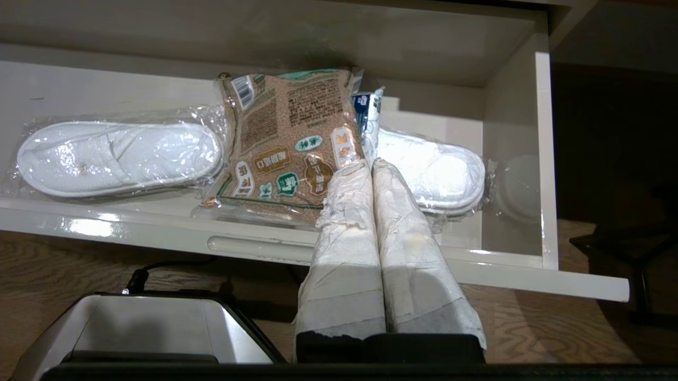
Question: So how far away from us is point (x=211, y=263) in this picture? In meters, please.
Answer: 0.859 m

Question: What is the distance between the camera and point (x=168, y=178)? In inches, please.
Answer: 18.3 in

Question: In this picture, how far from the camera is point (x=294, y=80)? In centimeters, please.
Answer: 46.3 cm

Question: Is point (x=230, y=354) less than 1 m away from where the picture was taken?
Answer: yes

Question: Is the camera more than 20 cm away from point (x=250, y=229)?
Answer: yes

